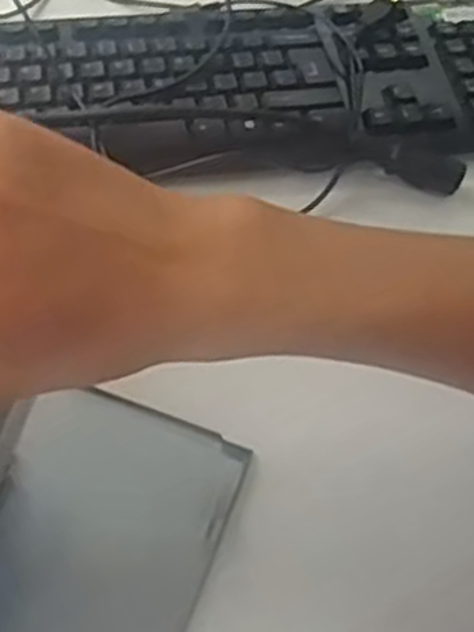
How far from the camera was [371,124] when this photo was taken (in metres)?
0.546

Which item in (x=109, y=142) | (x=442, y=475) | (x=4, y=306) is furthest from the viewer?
(x=109, y=142)

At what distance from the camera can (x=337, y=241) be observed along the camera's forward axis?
0.987 feet

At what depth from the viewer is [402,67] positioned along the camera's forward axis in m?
0.575

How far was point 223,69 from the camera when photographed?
1.828 feet

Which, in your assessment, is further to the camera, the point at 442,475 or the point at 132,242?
the point at 442,475

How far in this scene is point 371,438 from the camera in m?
0.422

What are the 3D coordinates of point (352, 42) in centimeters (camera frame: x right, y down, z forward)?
(7.5, -17.8, 58.0)

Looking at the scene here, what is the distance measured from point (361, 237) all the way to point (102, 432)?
0.186m

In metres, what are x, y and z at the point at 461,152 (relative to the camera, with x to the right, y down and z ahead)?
(0.137, -0.100, 0.549)

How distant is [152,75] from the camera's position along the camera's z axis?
0.551 m

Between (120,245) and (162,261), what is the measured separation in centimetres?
1.5

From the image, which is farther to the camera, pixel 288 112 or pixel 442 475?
pixel 288 112

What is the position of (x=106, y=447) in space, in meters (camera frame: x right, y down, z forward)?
(-0.063, 0.063, 0.434)

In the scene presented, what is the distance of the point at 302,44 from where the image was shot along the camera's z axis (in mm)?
579

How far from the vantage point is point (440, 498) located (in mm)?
416

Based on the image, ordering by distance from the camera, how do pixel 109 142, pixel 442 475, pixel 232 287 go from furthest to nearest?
pixel 109 142 → pixel 442 475 → pixel 232 287

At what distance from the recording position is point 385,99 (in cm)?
55.6

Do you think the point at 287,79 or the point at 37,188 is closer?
the point at 37,188

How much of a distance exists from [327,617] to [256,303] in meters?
0.187

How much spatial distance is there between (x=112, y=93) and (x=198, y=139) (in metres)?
0.064

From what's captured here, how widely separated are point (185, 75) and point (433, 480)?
0.949ft

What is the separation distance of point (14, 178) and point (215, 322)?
76 mm
